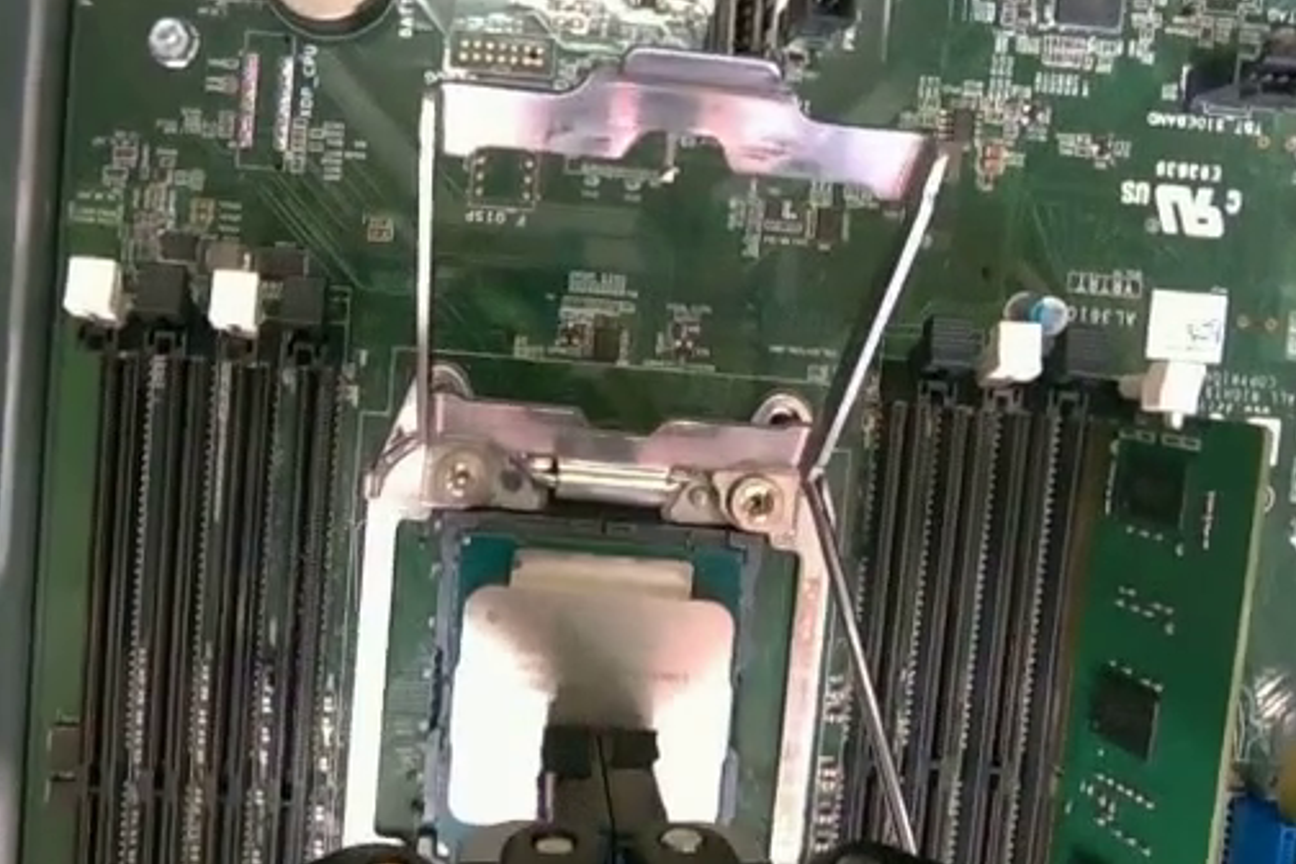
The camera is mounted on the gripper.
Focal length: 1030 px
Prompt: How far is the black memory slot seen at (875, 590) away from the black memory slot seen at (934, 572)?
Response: 10 millimetres

